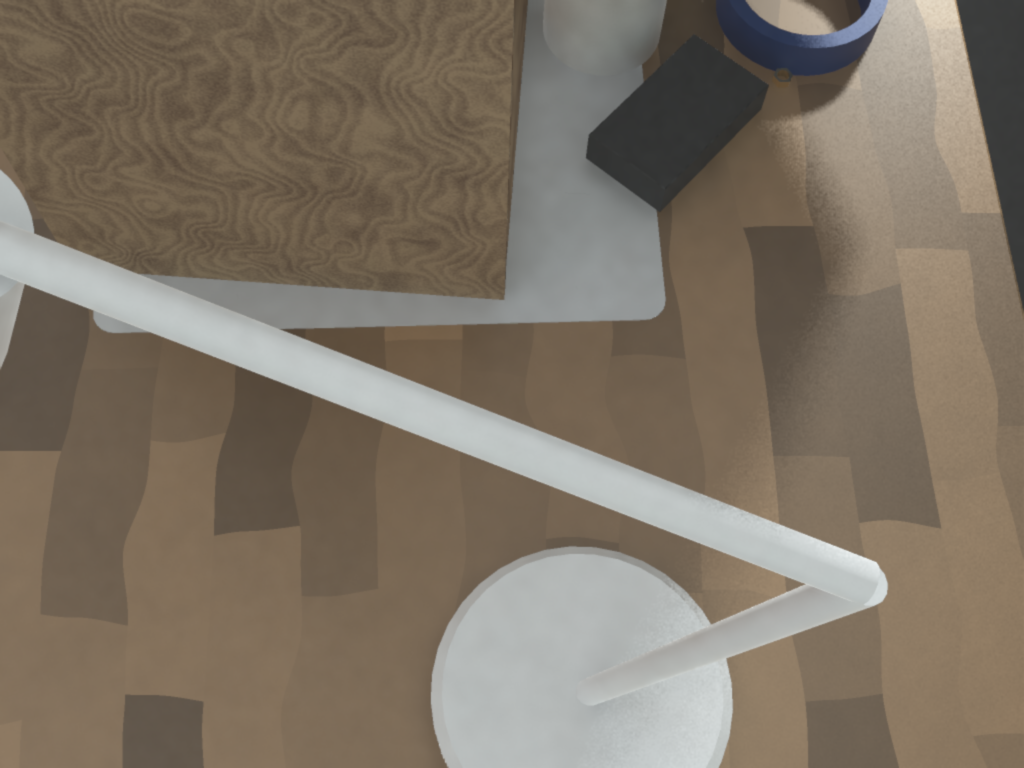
Operator: Please determine how far apart the box seen at column 676, row 122 and point column 468, row 169 are. Report lengths in millimetres.
Robot: approximately 171 mm
Operator: Depth reading at the box seen at column 676, row 122? Report lengths in millimetres.
Robot: approximately 669 mm
Operator: Depth of point column 468, row 169 from the viewer? Report lengths in millimetres.
Robot: approximately 543 mm
Operator: Say whether point column 582, row 649 is located less than 400 mm from the camera that shot this. True or false?
Robot: false
Operator: Give the depth of point column 214, row 663 relative to the camera. Report lengths in millimetres.
Robot: approximately 569 mm
Operator: What's the front-to-back distance from point column 609, row 643 to point column 512, row 213, relative to the camera? Report lengths in millimetres.
Robot: approximately 112 mm
Operator: Compute the depth of point column 465, row 652 in camera coordinates. Report lengths in millimetres.
Robot: approximately 555 mm
Operator: What's the camera's distance to point column 453, row 750? Report lengths in millimetres.
Robot: approximately 538 mm
